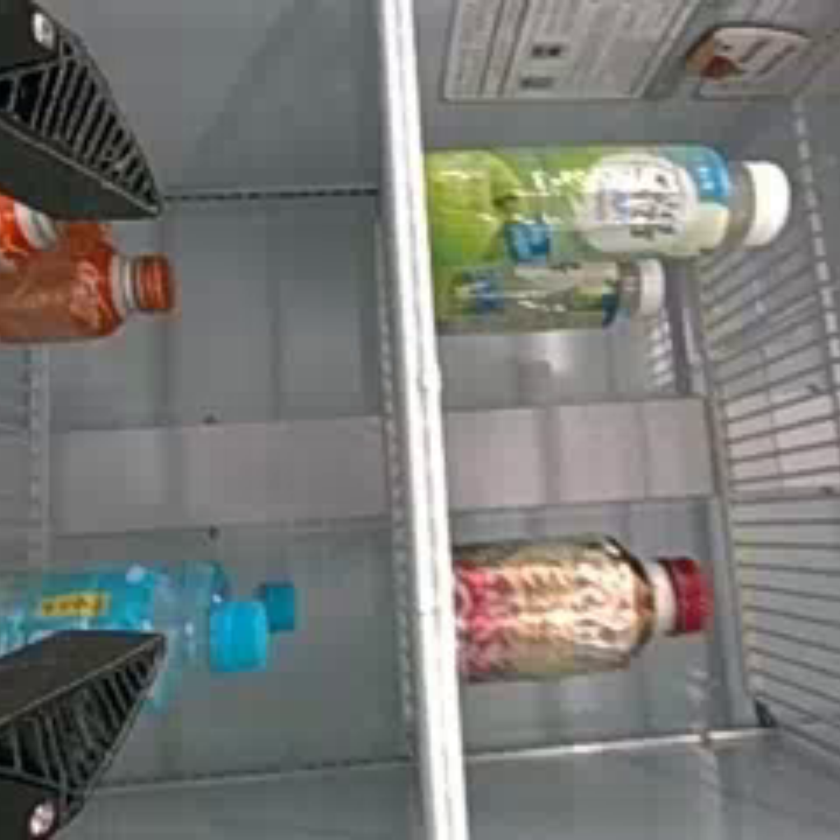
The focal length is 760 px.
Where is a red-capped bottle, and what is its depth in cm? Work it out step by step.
Pixel: (565, 603)
Endpoints: (578, 537), (588, 673)
Size in the image = sqrt((588 - 578)^2 + (673 - 537)^2) = 136 px
True size: about 6.2 cm
Distance = focal length * true size / size in the image = 760 * 6.2 / 136 = 34.6 cm
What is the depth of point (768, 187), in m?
0.353
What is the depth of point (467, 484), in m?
0.632
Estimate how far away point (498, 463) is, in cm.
63.8
